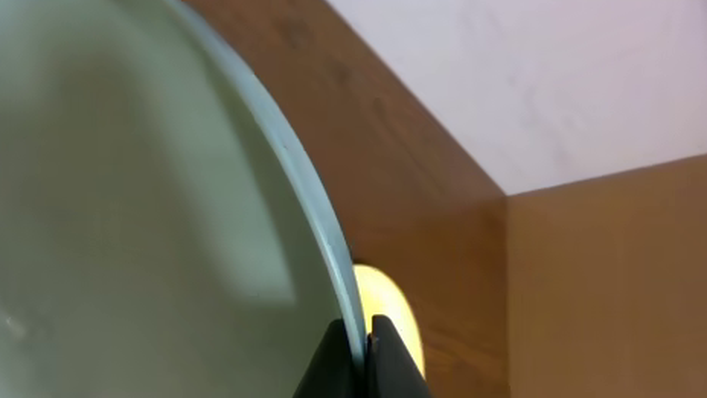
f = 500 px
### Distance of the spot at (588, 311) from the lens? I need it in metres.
0.730m

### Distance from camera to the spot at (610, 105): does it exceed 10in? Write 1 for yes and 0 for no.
1

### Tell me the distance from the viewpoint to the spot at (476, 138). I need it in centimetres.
78.4cm

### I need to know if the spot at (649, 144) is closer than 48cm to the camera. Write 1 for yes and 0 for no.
0

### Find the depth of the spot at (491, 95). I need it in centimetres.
69.6cm

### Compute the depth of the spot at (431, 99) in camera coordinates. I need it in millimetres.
719mm

